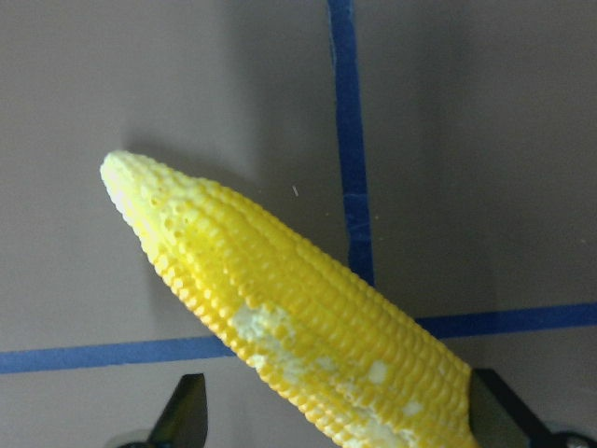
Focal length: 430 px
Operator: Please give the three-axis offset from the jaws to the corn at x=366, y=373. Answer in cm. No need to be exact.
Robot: Move the gripper 1 cm right, 1 cm up and 2 cm back.
